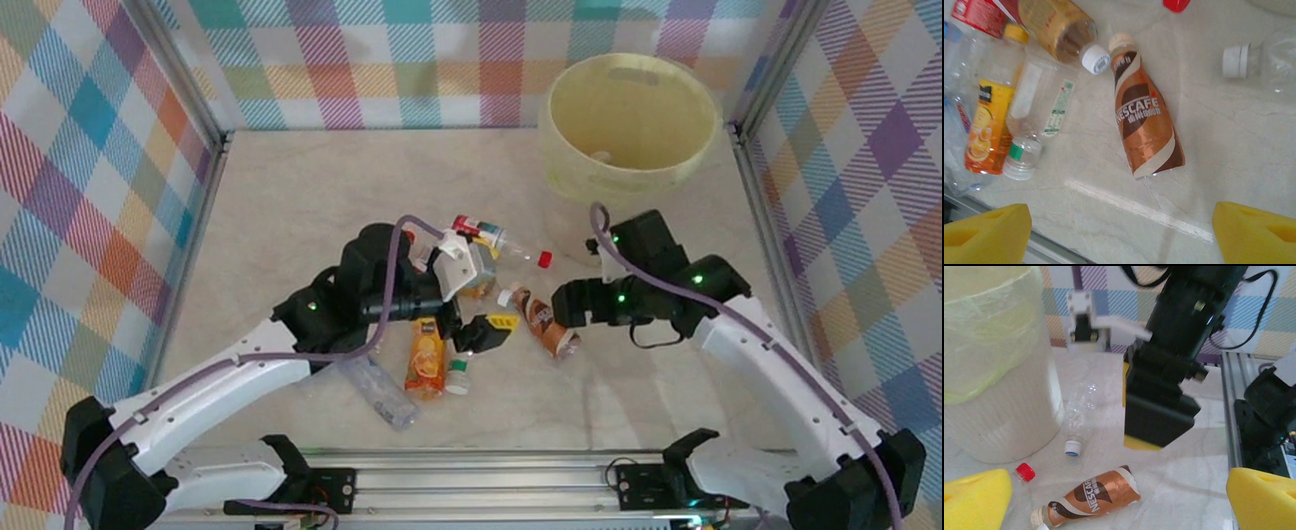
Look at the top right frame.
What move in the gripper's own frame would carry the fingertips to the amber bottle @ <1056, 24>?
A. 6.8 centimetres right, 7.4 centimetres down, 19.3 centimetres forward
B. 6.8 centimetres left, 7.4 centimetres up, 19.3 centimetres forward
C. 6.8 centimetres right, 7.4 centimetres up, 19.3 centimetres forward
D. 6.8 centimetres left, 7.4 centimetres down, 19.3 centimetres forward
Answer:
B. 6.8 centimetres left, 7.4 centimetres up, 19.3 centimetres forward
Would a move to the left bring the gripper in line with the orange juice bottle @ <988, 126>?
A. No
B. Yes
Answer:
B. Yes
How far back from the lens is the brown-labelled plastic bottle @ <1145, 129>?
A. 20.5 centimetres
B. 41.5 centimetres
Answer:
A. 20.5 centimetres
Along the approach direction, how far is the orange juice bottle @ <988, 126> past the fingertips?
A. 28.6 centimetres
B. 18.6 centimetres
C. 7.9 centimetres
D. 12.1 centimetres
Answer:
B. 18.6 centimetres
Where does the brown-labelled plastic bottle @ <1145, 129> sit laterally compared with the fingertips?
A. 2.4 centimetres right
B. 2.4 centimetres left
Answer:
A. 2.4 centimetres right
